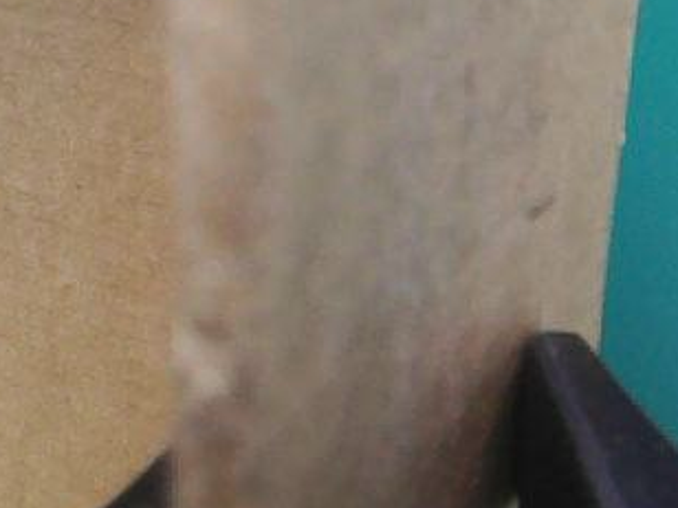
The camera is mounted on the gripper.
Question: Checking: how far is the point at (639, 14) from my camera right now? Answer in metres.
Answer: 0.49 m

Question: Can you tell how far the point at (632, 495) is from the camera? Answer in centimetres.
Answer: 9 cm

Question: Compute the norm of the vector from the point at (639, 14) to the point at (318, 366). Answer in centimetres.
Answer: 45 cm

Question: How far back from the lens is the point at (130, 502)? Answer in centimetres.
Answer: 9 cm

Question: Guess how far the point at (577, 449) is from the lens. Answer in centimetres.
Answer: 9 cm

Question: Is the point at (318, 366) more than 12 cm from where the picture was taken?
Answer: no

